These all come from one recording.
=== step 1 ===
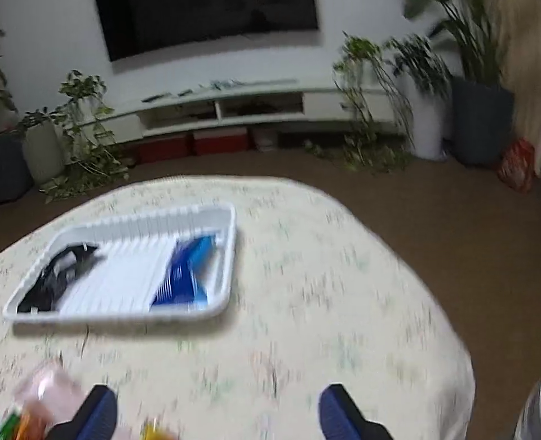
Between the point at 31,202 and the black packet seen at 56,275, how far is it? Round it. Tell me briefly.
Estimated: 220 centimetres.
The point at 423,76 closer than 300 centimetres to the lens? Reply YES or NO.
YES
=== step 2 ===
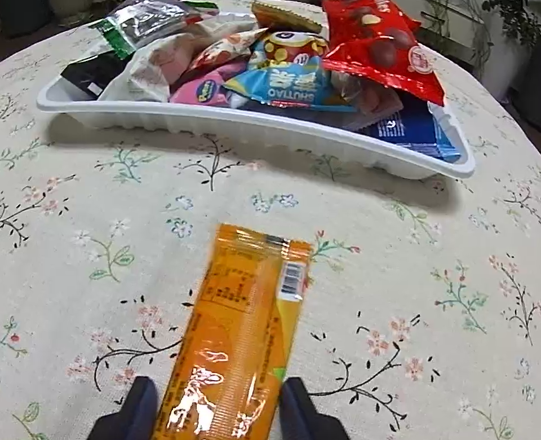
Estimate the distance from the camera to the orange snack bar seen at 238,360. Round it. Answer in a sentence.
The depth is 12 centimetres.
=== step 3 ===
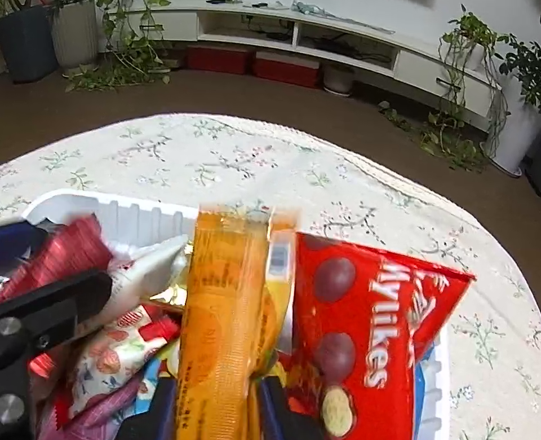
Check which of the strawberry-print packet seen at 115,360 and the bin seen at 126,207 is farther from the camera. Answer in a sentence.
The farther one is the bin.
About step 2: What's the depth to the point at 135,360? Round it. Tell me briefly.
12 centimetres from the camera.
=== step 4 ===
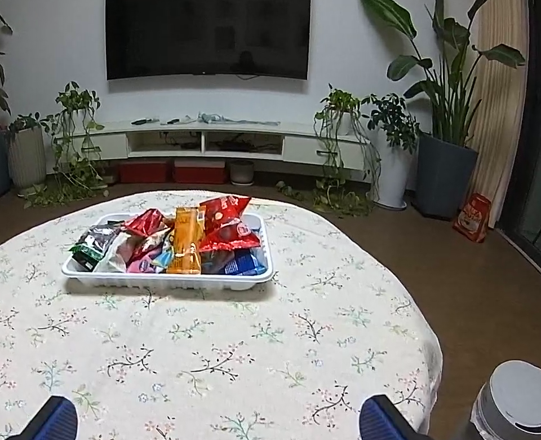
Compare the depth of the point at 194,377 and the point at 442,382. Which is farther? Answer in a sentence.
That would be the point at 442,382.
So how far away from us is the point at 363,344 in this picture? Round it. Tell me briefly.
Somewhere near 36 centimetres.
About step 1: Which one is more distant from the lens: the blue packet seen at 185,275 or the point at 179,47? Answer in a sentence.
It would be the point at 179,47.
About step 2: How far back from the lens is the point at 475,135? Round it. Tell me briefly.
27 centimetres from the camera.
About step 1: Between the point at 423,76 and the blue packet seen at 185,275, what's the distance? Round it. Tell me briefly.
approx 189 centimetres
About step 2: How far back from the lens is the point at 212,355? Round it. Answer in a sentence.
It's roughly 12 centimetres from the lens.
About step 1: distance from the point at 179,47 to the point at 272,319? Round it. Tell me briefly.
Just about 212 centimetres.
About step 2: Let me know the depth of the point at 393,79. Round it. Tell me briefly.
18 centimetres.
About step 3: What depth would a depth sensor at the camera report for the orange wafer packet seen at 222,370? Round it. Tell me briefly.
Roughly 10 centimetres from the viewpoint.
